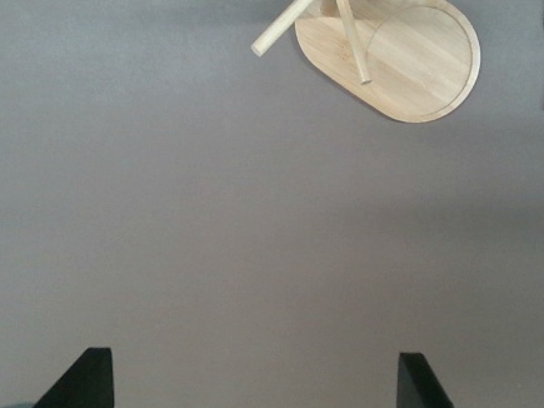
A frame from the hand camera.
Prompt: Camera distance of the rack at (408, 51) in inches?
Response: 21.1

Prompt: Camera distance of point (504, 333) in inches?
Response: 24.5

Prompt: Camera distance of point (289, 381) in inches?
Response: 26.0

Prompt: Camera distance of point (384, 403) in inches?
Response: 26.0

Prompt: Camera distance of point (53, 198) in inches?
Response: 24.2

Prompt: Camera distance of point (134, 386) in inches?
Response: 26.6

Prompt: Give me the range from the camera to point (490, 173). Answer in inches.
Response: 22.5

Prompt: What's the depth to point (83, 68) in inches?
Response: 22.5

